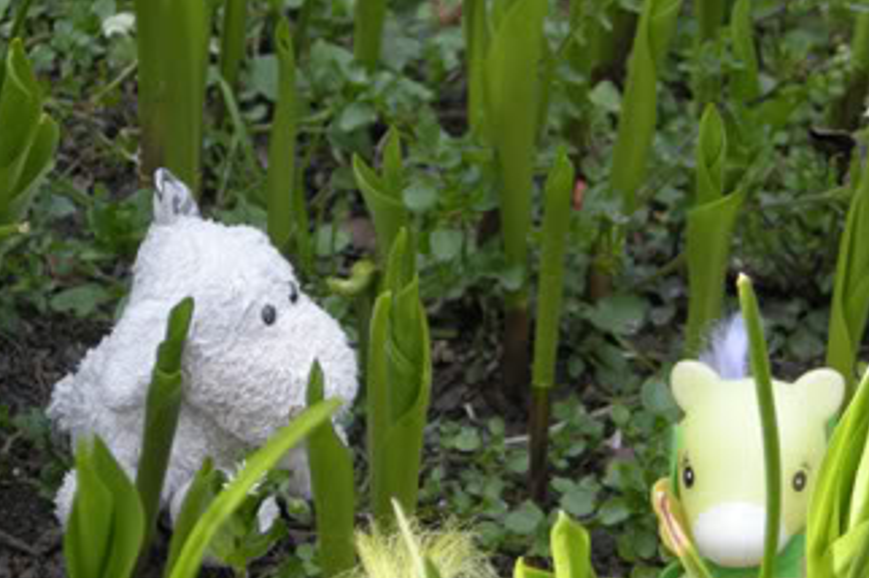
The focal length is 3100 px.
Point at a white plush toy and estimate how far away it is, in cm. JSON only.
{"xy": [219, 349], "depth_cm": 65.6}
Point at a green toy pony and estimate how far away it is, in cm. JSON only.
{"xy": [740, 476], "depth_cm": 64.2}
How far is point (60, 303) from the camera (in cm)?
71.2
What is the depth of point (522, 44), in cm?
69.8
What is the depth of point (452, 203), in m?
0.731
